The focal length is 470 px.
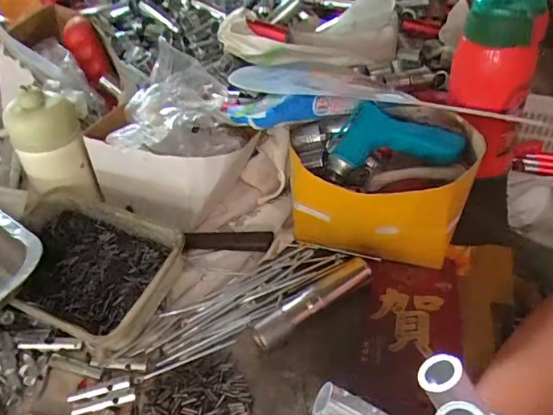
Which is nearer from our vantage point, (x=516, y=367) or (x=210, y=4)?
(x=516, y=367)

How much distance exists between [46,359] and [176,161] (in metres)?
0.212

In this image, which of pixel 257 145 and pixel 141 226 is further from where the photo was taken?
pixel 257 145

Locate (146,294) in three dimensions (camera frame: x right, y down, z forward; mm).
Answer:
(-112, 75, 401)

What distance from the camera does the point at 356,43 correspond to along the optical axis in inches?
25.54

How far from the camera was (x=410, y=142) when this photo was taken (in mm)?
461

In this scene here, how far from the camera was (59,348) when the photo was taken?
0.407 m

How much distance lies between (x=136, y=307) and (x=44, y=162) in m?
0.194

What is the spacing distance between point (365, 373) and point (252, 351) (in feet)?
0.320

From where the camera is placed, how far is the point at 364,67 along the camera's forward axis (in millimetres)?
653

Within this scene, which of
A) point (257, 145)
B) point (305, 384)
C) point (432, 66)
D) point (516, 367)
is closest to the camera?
point (516, 367)

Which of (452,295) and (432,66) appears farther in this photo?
(432,66)

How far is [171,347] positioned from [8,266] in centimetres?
16.7

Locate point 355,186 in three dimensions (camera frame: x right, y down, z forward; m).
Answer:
(0.075, -0.019, 0.439)

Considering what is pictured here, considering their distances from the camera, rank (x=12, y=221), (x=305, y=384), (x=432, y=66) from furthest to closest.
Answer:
1. (x=432, y=66)
2. (x=12, y=221)
3. (x=305, y=384)

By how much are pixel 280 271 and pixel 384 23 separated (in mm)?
434

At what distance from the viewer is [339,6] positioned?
71.1cm

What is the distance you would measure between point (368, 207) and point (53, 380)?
0.309m

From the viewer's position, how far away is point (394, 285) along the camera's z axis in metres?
0.444

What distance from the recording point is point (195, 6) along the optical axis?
71.6 centimetres

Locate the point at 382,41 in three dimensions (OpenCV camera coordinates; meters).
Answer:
(0.150, -0.235, 0.661)

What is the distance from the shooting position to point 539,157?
127.5 centimetres

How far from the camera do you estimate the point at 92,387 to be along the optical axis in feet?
1.260
